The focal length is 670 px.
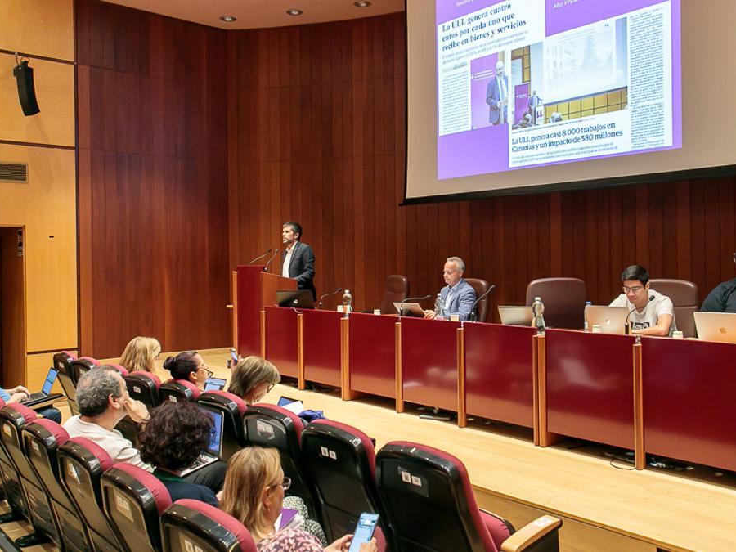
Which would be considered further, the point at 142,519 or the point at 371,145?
the point at 371,145

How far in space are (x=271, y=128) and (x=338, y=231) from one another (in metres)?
1.50

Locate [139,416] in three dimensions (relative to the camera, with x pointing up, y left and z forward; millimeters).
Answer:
(-583, 945, 2812)

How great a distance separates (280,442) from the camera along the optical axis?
7.55 feet

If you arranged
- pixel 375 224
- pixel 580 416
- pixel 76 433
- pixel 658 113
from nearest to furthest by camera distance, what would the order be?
pixel 76 433
pixel 580 416
pixel 658 113
pixel 375 224

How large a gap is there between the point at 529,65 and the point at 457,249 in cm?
208

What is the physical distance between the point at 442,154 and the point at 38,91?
402 cm

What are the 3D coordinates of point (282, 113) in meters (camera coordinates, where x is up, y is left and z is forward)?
(1.91, 1.00, 7.86)

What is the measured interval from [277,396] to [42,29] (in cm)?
448

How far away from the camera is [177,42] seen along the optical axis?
301 inches

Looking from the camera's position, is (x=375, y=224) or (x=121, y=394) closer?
(x=121, y=394)

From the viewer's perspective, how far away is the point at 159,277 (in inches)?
297

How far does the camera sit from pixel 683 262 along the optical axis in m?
4.99

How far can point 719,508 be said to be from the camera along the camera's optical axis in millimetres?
2560

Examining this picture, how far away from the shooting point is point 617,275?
5378mm

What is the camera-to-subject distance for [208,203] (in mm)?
7914

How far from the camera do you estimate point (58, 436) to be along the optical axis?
7.47 feet

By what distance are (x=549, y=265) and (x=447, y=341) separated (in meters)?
2.20

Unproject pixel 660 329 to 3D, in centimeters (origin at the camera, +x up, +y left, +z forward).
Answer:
(-28, -156, 347)

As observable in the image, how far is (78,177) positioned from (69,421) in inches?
196

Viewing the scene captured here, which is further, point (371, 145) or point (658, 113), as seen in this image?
point (371, 145)

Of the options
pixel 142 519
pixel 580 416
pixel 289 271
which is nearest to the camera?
pixel 142 519

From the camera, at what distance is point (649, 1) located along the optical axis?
14.5 feet
